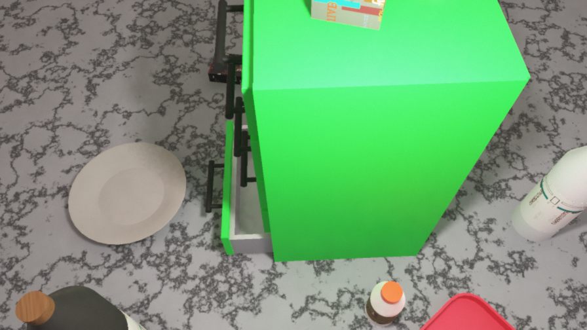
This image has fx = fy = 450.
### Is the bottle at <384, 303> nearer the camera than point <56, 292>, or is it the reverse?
Point <56, 292>

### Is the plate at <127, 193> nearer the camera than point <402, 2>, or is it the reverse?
Point <402, 2>

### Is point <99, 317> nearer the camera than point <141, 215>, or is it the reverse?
Point <99, 317>

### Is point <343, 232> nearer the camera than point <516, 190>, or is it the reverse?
Point <343, 232>

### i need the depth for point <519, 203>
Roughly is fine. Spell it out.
Eighty-one centimetres

